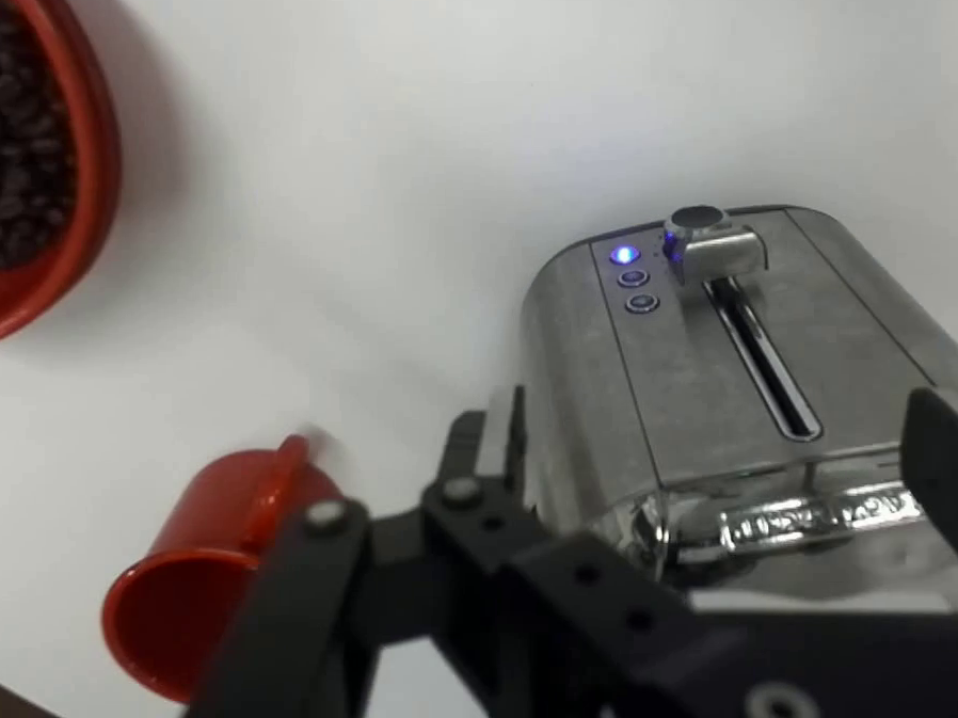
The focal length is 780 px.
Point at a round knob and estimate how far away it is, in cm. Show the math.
Location: (698, 218)
Endpoints: (663, 241), (718, 208)
Apparent size = sqrt((718 - 663)^2 + (241 - 208)^2) = 64 px
Real size ≈ 2.3 cm
Distance from the camera = focal length * real size / apparent size = 780 * 2.3 / 64 = 28.0 cm
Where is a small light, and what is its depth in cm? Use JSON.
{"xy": [625, 255], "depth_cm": 29.8}
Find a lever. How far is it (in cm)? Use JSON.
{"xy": [724, 257], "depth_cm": 26.2}
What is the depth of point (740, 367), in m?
0.227
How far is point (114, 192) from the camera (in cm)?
27.3
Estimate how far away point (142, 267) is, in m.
0.333
